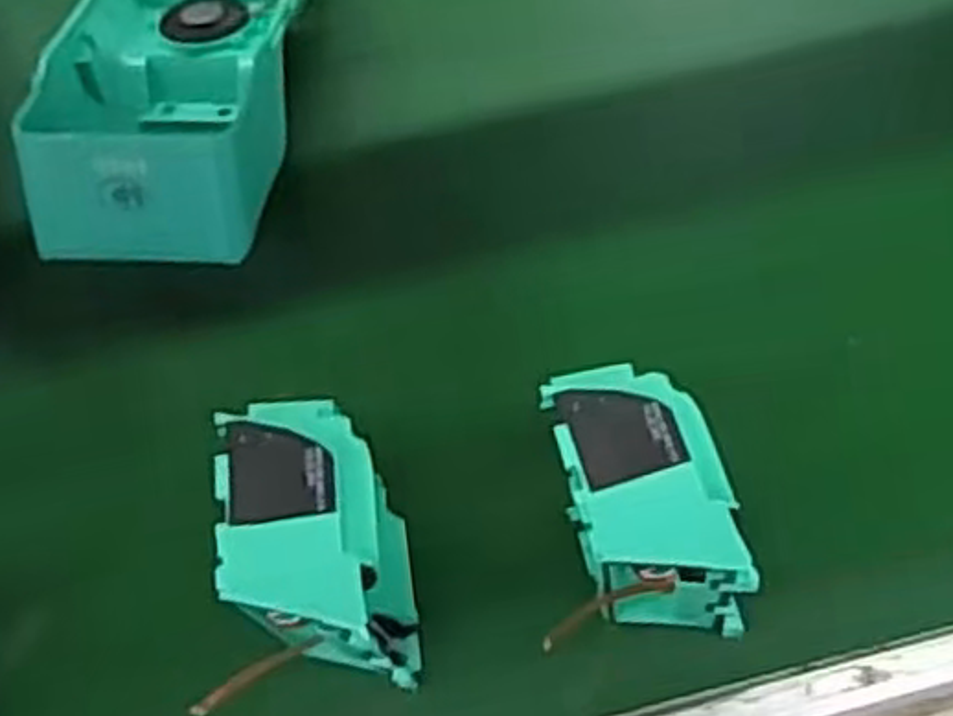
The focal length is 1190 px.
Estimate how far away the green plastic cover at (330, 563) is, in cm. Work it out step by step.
Edge pixels: (317, 401), (317, 661)
Real span ~ 7.7 cm
Apparent span = 661 - 401 = 260 px
Distance = focal length * real span / apparent span = 1190 * 7.7 / 260 = 35.2 cm
